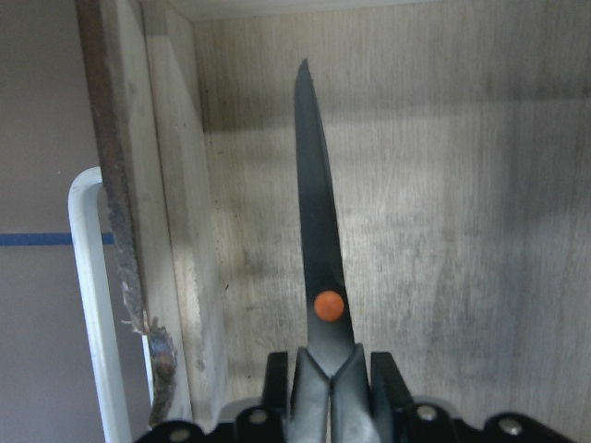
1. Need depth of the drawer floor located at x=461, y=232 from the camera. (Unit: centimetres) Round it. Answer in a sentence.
The depth is 22 centimetres.
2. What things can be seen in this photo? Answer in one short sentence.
A wooden drawer with a white bar handle, a dark pointed blade with an orange dot, the gripper, and a blue line on the surface outside are in view.
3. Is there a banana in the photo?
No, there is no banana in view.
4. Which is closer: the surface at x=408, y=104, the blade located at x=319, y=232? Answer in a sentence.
The blade located at x=319, y=232 is the nearer one.
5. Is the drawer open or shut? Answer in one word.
Open
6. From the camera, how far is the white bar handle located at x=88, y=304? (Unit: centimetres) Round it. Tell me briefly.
Depth: 20 centimetres.
